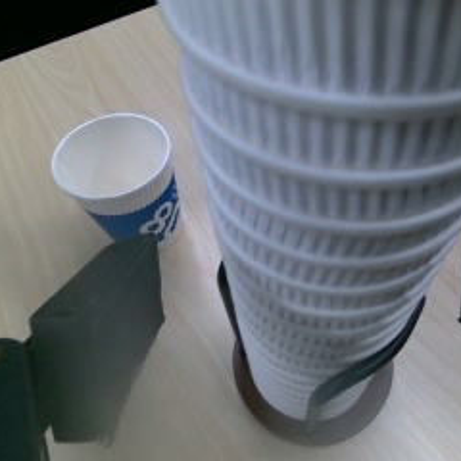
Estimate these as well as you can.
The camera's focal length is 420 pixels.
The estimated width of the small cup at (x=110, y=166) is 10.0 cm.
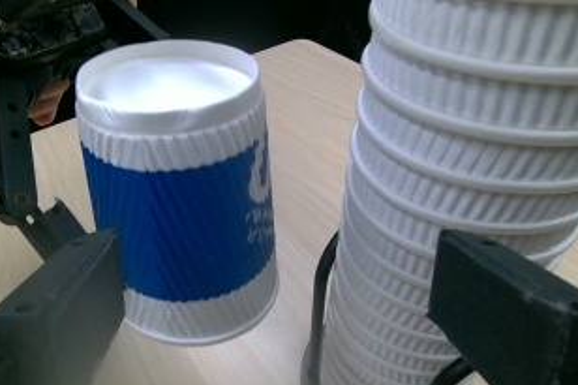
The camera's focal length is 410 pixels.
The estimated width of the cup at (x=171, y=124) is 5.6 cm.
